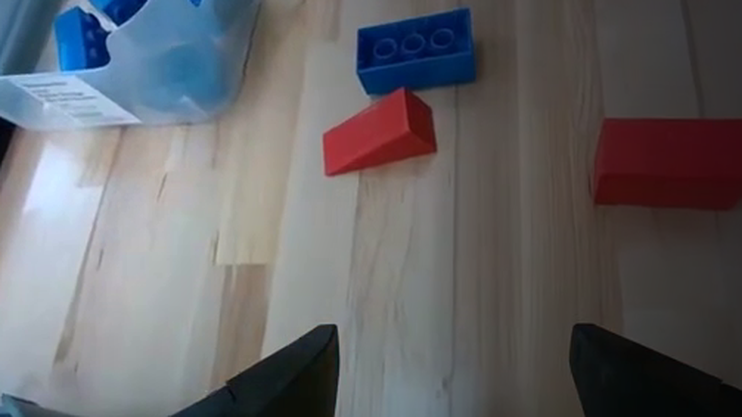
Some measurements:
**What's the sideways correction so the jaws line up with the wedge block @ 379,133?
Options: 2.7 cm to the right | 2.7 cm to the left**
2.7 cm to the left

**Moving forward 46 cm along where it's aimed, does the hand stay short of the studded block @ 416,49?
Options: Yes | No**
No

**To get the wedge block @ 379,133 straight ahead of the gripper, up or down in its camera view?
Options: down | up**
up

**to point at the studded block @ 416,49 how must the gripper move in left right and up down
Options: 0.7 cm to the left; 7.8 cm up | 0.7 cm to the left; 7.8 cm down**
0.7 cm to the left; 7.8 cm up

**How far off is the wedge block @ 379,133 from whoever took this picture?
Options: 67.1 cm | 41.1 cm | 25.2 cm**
25.2 cm

